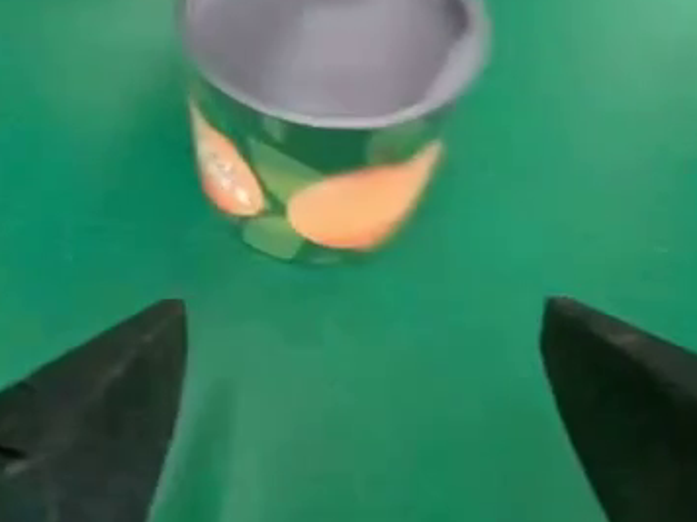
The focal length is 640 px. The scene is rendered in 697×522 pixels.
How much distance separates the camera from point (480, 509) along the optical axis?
14.3 centimetres

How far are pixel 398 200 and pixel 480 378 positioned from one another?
1.89 inches

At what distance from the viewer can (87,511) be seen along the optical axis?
70 mm

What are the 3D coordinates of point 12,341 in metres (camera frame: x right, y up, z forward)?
(-0.079, -0.019, 0.146)

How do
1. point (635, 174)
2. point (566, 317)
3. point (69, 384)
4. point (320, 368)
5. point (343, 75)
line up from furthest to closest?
point (635, 174) → point (320, 368) → point (343, 75) → point (566, 317) → point (69, 384)

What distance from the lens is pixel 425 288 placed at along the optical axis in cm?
16.7

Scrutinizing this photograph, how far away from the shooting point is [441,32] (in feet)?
0.424

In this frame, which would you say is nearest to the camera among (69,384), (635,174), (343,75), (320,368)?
(69,384)

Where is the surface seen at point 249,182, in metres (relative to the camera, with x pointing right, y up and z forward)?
(-0.021, 0.017, 0.136)

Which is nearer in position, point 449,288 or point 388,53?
point 388,53

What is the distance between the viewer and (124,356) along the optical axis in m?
0.081

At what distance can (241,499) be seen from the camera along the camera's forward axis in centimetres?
13.7

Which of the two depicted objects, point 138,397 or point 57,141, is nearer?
point 138,397

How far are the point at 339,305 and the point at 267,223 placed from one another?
0.029 metres

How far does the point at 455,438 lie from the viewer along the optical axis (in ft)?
0.491

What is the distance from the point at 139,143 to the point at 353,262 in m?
0.070

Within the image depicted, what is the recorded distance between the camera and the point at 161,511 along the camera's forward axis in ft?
0.439

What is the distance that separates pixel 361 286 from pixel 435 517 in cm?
5.6

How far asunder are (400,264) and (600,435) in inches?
3.28

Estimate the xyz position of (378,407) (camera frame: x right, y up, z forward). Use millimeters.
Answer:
(7, -34, 151)

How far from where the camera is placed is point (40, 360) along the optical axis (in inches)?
5.69

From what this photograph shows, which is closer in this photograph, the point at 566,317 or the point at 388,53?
the point at 566,317
